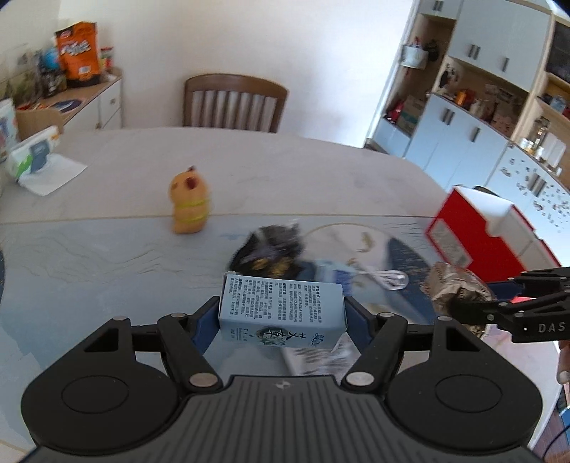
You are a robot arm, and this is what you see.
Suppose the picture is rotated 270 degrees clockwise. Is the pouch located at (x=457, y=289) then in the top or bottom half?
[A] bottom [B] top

[B]

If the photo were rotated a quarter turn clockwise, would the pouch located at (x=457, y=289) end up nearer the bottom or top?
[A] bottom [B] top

[A]

